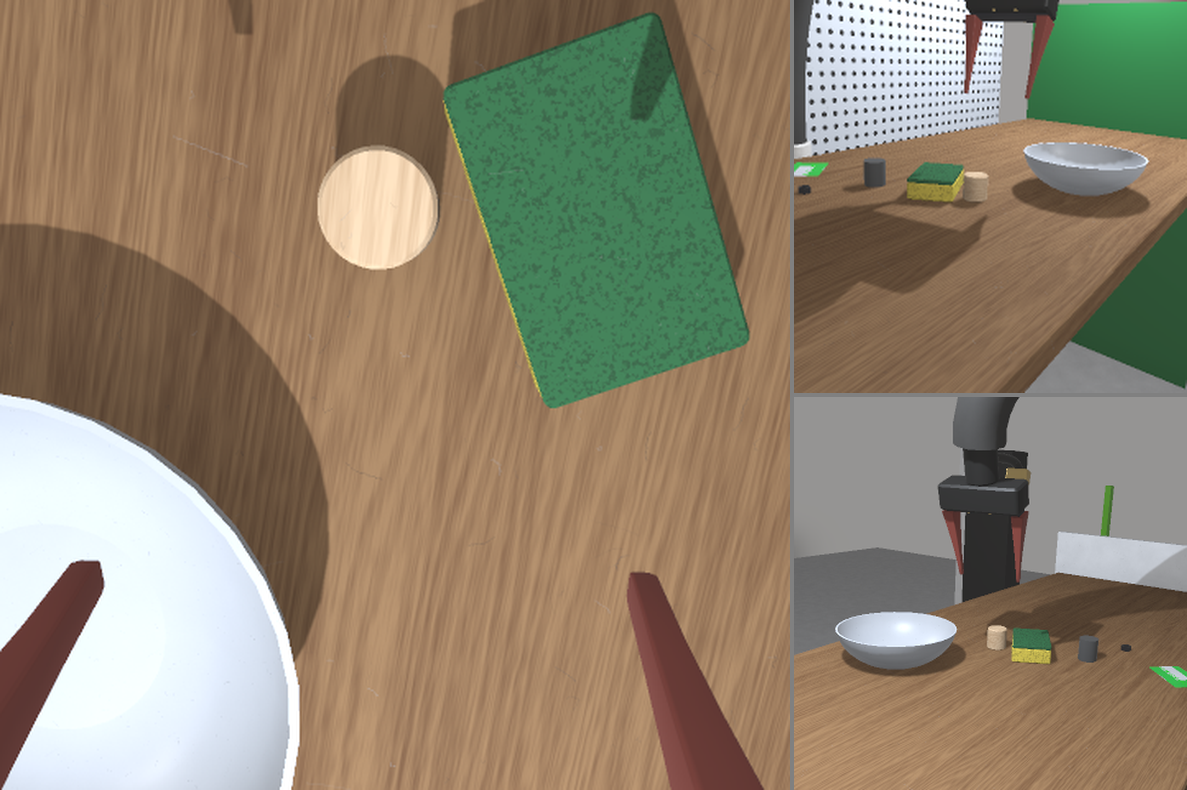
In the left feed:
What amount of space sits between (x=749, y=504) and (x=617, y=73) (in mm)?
148

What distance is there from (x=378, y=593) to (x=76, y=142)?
7.04 inches

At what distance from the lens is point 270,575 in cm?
30.3

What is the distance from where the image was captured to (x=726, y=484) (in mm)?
286

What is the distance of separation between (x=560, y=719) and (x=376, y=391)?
0.14 metres

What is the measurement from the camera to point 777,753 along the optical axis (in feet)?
0.99

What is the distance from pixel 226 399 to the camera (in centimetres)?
29.3

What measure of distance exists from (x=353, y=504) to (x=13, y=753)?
175 millimetres

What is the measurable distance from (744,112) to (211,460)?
207mm

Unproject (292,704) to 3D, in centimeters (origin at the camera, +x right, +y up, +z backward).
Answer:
(-3.0, -8.9, -25.1)

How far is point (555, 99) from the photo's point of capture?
23.9cm

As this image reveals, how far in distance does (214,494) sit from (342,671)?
0.08m

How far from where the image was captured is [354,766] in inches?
12.39

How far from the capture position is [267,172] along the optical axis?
27.8 centimetres

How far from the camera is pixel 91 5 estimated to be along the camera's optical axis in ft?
0.89

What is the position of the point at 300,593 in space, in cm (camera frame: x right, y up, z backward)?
(-3.3, -6.9, -30.4)

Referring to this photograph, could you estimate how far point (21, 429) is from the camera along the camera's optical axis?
272 mm

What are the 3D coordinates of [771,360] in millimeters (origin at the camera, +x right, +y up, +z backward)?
(124, 11, -278)
